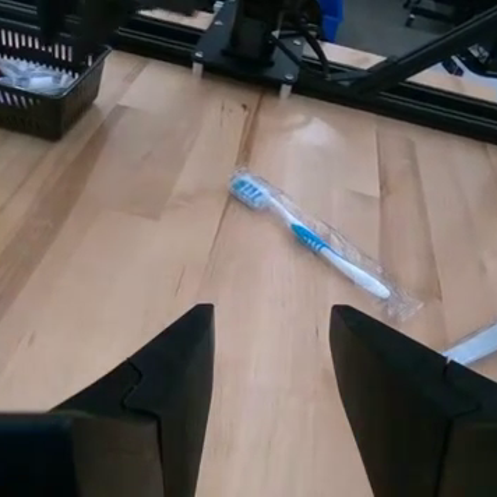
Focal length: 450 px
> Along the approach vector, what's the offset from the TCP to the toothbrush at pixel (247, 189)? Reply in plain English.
About 0.284 metres, forward only.
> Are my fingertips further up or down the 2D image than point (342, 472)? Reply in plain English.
The fingertips are further up in the 2D image.
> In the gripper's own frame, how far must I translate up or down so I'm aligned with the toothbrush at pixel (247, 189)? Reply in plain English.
Shift 0.027 metres down.
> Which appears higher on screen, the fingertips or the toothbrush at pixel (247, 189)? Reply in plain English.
The toothbrush at pixel (247, 189) is higher in the frame.
